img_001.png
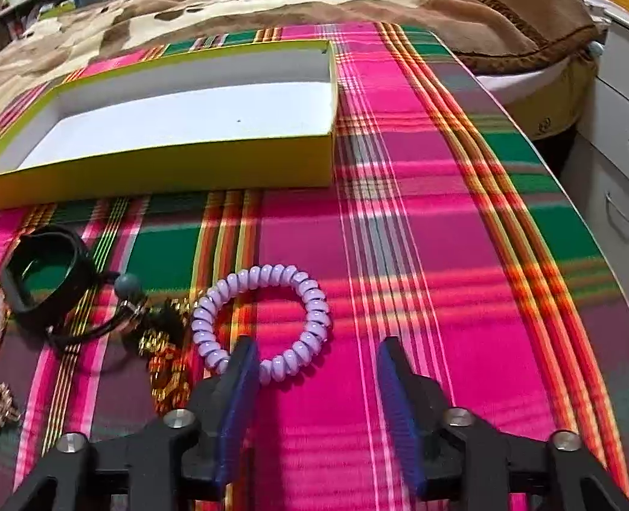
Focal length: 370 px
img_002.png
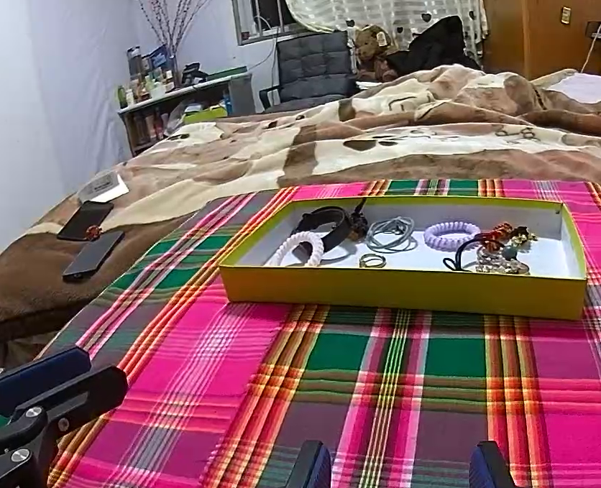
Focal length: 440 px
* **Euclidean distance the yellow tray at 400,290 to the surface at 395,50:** 2.56 meters
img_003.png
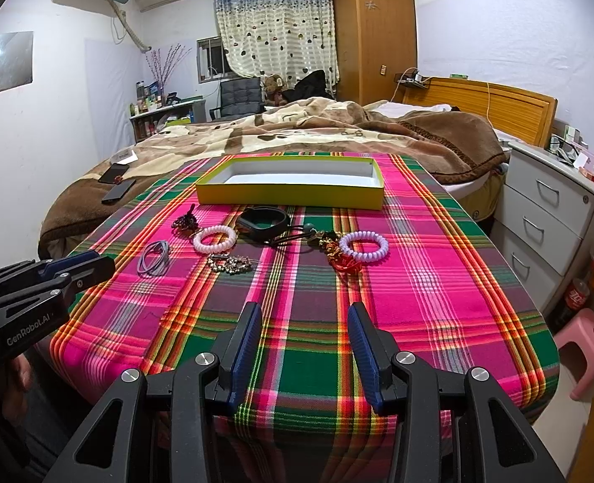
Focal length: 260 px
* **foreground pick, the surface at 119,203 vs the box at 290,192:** the box at 290,192
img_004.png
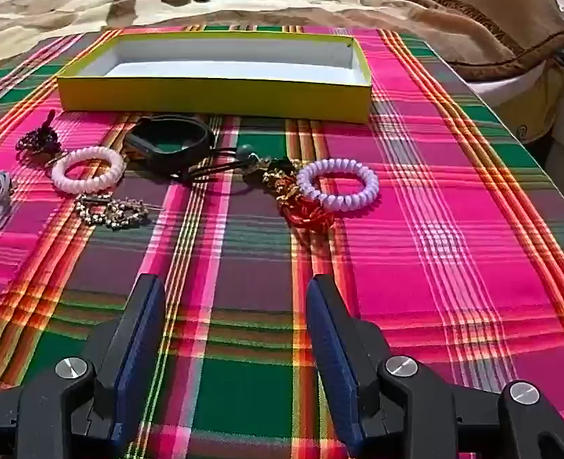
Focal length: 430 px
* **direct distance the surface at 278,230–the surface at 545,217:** 0.19 meters
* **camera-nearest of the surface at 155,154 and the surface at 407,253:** the surface at 407,253
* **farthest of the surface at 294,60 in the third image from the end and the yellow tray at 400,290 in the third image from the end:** the surface at 294,60 in the third image from the end
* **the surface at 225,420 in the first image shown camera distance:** 0.08 meters
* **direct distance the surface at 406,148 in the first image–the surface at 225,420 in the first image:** 0.19 meters
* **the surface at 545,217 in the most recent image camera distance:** 0.26 meters
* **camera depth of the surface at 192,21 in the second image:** 2.67 meters
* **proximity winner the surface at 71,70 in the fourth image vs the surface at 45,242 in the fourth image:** the surface at 45,242 in the fourth image
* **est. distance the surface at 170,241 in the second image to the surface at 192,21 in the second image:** 2.68 meters
